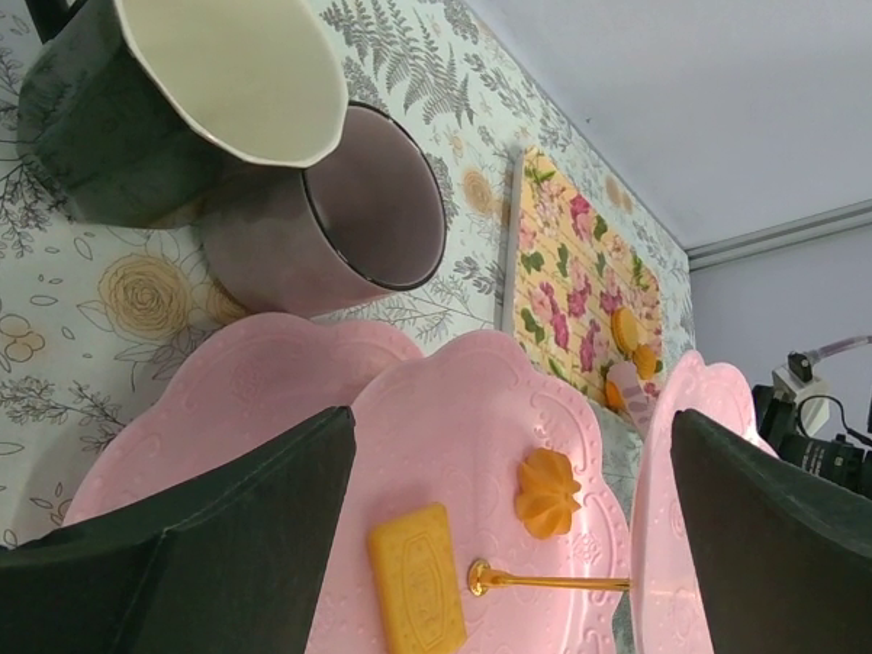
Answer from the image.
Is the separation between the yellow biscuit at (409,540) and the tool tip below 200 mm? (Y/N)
Y
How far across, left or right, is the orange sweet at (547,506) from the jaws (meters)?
The arm's lateral step to align the jaws with the orange sweet at (547,506) is 0.014 m to the right.
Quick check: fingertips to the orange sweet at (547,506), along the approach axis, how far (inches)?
The along-axis distance from the fingertips to the orange sweet at (547,506) works out to 1.7 in.
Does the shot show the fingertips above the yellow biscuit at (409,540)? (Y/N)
Y.
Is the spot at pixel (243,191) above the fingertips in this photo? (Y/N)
Y.
